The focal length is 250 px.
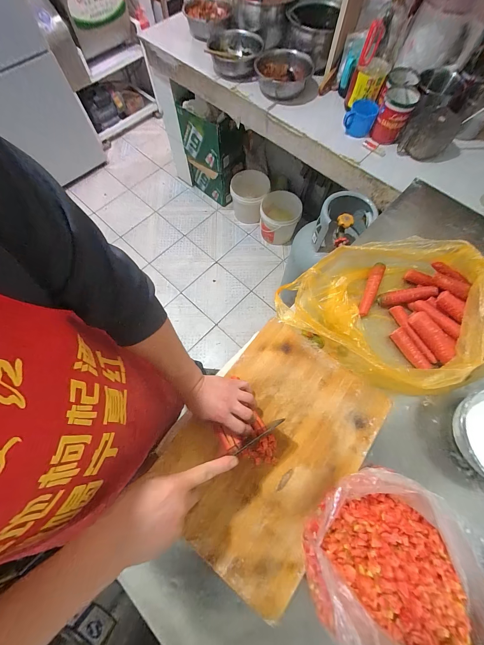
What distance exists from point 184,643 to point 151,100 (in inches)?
114.85

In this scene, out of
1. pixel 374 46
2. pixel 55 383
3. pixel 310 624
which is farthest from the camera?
pixel 374 46

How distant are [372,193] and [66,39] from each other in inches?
84.79

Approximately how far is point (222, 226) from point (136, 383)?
1480 mm

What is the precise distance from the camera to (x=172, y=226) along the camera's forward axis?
1.717 m

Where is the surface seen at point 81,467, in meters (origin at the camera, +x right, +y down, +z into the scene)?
(-0.179, 0.163, 0.276)

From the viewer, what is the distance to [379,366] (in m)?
0.476

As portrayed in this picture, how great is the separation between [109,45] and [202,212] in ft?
3.667

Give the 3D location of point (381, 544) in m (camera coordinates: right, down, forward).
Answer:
(0.211, 0.335, 0.374)

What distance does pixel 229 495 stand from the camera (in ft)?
1.481

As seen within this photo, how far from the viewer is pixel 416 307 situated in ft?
1.951

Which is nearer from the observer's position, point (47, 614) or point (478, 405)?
point (47, 614)

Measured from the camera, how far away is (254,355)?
0.542 meters

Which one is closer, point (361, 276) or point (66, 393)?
point (66, 393)

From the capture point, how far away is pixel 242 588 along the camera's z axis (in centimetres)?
40.2

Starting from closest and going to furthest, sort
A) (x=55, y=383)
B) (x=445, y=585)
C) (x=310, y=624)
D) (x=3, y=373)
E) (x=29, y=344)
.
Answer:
1. (x=3, y=373)
2. (x=29, y=344)
3. (x=55, y=383)
4. (x=445, y=585)
5. (x=310, y=624)

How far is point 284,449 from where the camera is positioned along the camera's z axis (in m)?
0.481

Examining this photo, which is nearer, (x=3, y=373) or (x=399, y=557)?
(x=3, y=373)

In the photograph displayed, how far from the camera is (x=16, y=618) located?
215mm

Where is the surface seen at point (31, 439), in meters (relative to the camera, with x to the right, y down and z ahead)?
(-0.182, 0.102, 0.215)

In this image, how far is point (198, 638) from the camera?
1.323 feet

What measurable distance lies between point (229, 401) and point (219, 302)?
43.00 inches

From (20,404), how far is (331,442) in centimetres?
49.0
